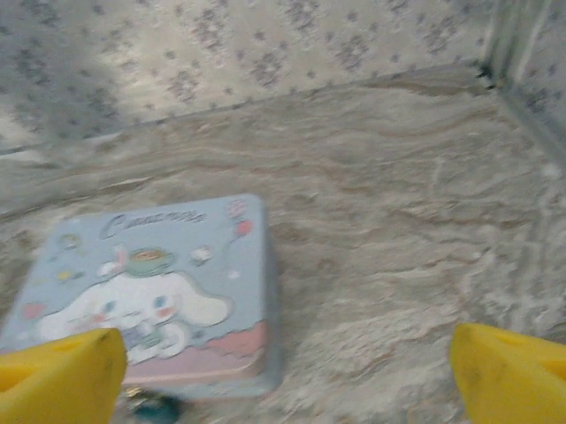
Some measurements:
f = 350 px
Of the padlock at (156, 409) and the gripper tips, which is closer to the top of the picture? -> the gripper tips
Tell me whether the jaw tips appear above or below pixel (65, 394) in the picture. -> above
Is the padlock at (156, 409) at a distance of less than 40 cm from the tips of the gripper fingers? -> yes
